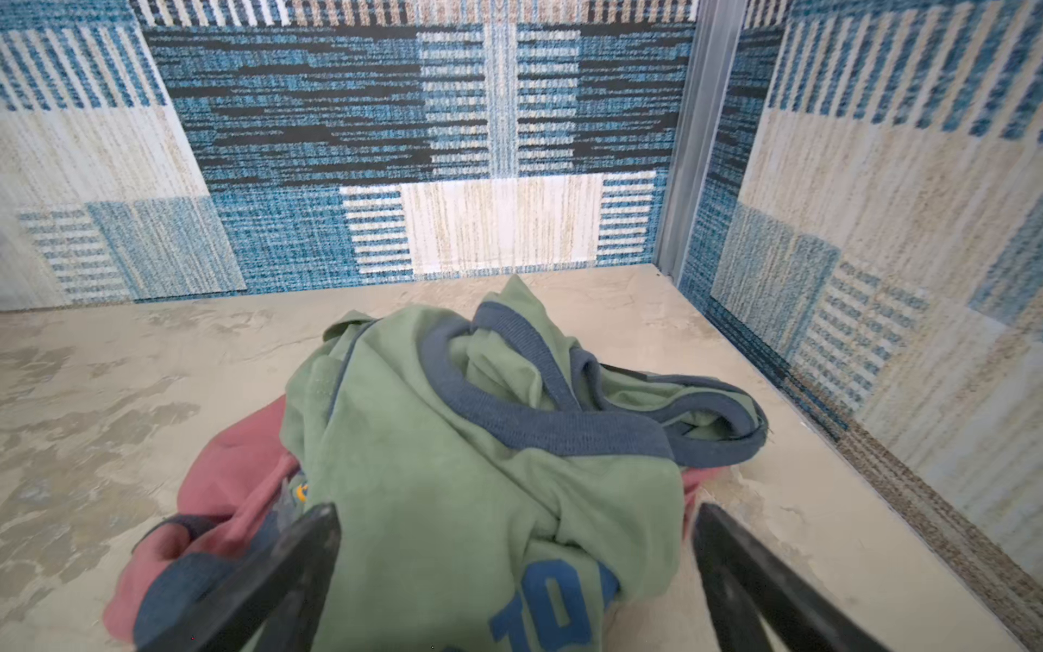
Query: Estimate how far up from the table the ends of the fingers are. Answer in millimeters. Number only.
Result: 121
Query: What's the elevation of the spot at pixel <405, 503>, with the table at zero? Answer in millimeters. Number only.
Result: 103
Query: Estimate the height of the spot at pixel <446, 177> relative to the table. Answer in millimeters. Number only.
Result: 107
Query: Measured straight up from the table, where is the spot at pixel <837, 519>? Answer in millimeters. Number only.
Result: 0
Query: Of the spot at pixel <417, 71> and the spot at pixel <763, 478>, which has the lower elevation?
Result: spot at pixel <763, 478>
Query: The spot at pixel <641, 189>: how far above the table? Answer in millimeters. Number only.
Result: 82
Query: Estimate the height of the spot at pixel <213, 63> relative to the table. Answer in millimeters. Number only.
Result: 218
